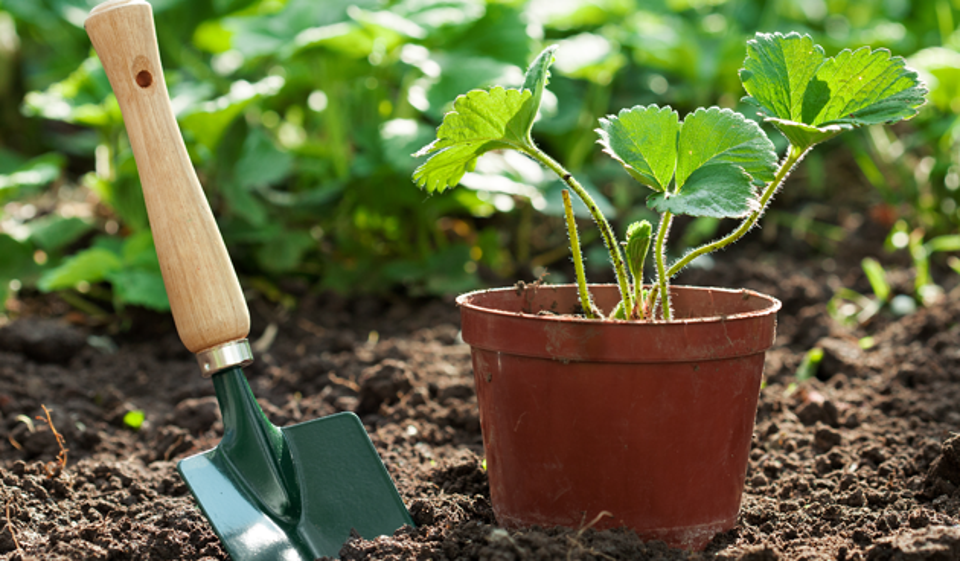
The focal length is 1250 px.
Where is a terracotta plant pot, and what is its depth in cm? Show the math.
Position in the image: (619, 407)
Opposite edges: (479, 395), (753, 419)
Span in pixels = √((753 − 479)² + (419 − 395)²) = 275 px
Real span ≈ 9.5 cm
Distance from the camera = focal length × real span ÷ span in pixels = 1250 × 9.5 ÷ 275 = 43.2 cm
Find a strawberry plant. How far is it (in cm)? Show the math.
Position in the image: (692, 144)
Opposite edges: (418, 185), (925, 93)
Span in pixels = √((925 − 418)² + (185 − 93)²) = 515 px
Real span ≈ 17.7 cm
Distance from the camera = focal length × real span ÷ span in pixels = 1250 × 17.7 ÷ 515 = 43.0 cm
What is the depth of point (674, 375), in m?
0.424
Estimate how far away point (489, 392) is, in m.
0.452
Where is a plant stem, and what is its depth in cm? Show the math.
Position in the image: (596, 218)
Opposite edges: (535, 147), (633, 307)
Span in pixels = √((633 − 535)² + (307 − 147)²) = 188 px
Real span ≈ 6.7 cm
Distance from the camera = focal length × real span ÷ span in pixels = 1250 × 6.7 ÷ 188 = 44.5 cm
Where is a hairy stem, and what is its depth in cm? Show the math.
Position in the image: (745, 223)
Opposite edges: (649, 304), (812, 147)
Span in pixels = √((812 − 649)² + (304 − 147)²) = 226 px
Real span ≈ 7.9 cm
Distance from the camera = focal length × real span ÷ span in pixels = 1250 × 7.9 ÷ 226 = 43.7 cm
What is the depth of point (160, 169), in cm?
47.1
